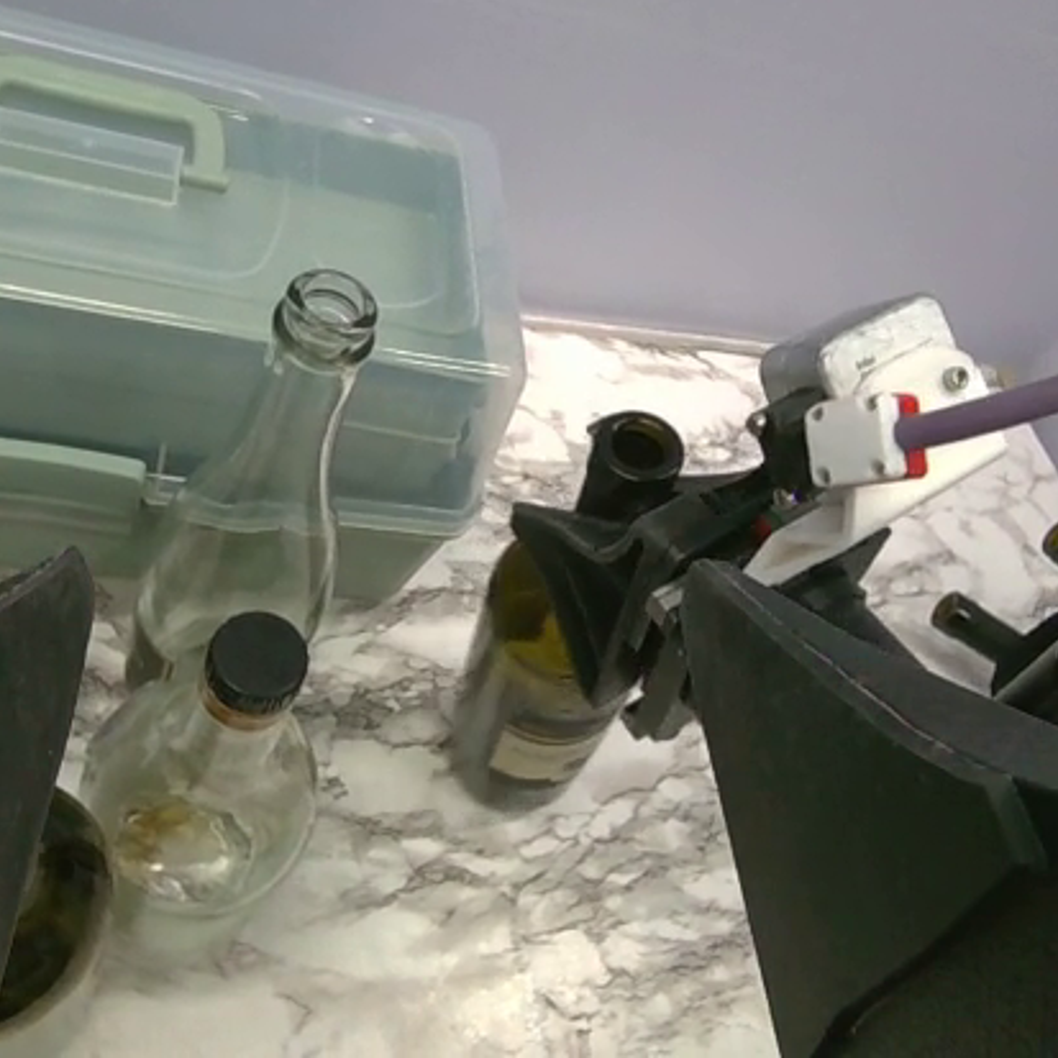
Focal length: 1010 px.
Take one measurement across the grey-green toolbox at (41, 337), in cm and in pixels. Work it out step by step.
True span ≈ 26.5 cm
Endpoints: (11, 559), (84, 31)
Span in pixels = sqrt((84 - 11)^2 + (559 - 31)^2) = 533 px
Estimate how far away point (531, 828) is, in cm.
54.4
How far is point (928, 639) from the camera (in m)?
0.718
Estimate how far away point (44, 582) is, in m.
0.133
